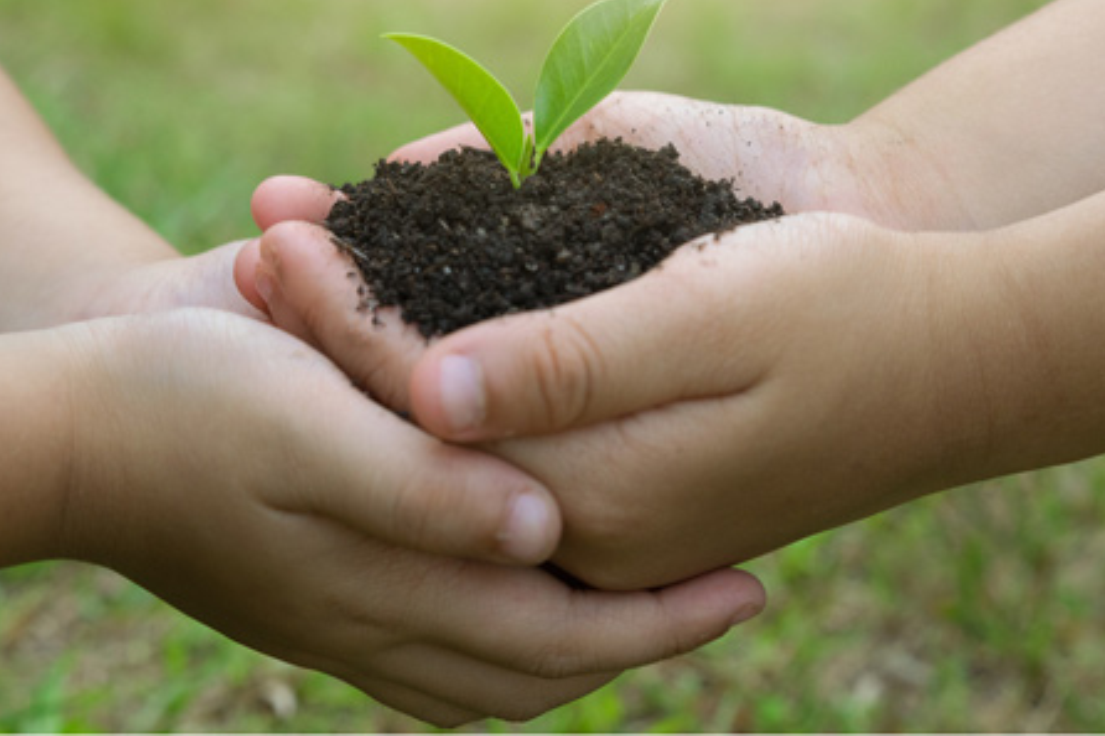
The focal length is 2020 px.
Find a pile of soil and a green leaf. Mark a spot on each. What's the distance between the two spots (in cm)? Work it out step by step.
Pile of soil: at (524, 229), depth ≈ 36.4 cm
Green leaf: at (593, 58), depth ≈ 38.2 cm
Gap across the image ≈ 3.6 cm
Depth gap = 38.2 − 36.4 = 1.8 cm
Total distance = √(gap across the image² + depth gap²) = √(3.6² + 1.8²) = 4.0 cm
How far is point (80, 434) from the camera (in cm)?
35.0
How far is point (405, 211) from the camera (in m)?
0.37
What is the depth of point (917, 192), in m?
0.42
